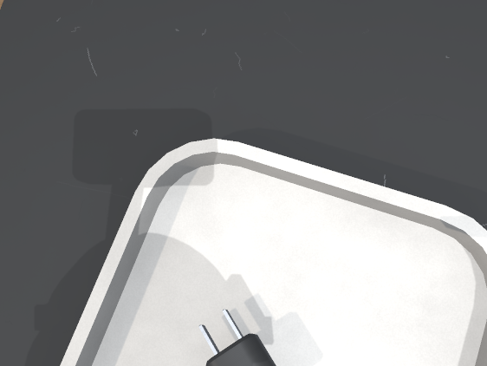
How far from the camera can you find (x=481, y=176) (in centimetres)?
25.4

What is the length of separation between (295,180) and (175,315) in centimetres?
8.8

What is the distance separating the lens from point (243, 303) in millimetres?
251

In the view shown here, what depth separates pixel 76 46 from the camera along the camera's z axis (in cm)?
31.1

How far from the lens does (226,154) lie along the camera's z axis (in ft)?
0.837

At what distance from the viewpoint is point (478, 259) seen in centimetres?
23.6

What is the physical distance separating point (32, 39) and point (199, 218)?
156 millimetres

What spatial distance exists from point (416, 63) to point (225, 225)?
132 millimetres

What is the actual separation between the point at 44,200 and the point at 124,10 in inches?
4.79

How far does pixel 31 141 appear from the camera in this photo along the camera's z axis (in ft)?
0.975

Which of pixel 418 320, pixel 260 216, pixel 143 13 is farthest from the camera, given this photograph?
pixel 143 13

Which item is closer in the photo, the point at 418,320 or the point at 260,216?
the point at 418,320

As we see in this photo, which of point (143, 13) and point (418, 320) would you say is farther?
point (143, 13)

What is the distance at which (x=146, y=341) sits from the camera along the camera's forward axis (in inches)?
9.96

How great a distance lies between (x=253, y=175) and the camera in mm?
269

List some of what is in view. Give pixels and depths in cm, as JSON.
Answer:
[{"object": "plug", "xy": [242, 364], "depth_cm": 22.1}]

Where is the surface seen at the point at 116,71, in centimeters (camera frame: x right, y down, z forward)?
(-7.3, -6.4, 30.2)

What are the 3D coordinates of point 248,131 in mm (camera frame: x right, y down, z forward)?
(3, -27, 279)
